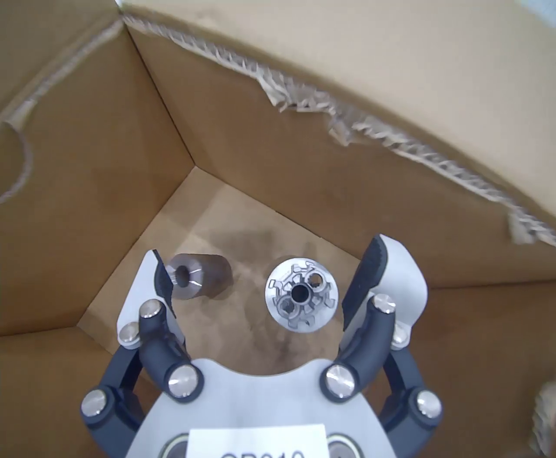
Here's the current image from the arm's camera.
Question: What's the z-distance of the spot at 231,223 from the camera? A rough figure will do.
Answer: 24 cm

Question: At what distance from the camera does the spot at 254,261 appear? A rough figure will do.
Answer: 23 cm

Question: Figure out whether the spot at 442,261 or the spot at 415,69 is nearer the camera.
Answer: the spot at 415,69

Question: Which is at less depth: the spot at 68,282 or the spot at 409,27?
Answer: the spot at 409,27

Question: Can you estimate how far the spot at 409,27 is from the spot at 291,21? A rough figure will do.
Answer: 6 cm

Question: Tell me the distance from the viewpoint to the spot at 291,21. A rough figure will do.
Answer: 9 cm

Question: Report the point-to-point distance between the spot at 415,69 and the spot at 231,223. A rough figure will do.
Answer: 20 cm

